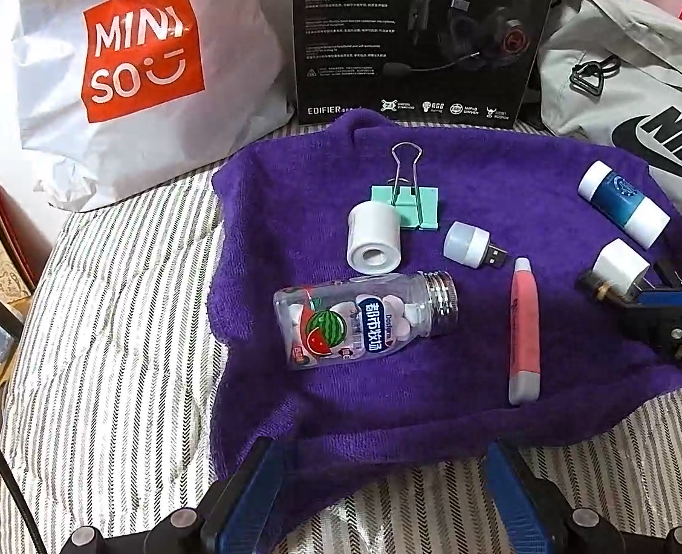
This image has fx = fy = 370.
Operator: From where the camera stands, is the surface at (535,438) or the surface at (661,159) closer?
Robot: The surface at (535,438)
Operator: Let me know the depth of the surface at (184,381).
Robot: About 181 mm
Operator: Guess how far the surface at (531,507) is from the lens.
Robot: About 66 mm
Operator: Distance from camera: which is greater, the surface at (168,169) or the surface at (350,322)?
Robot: The surface at (168,169)
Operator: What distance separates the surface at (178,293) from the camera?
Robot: About 216 mm
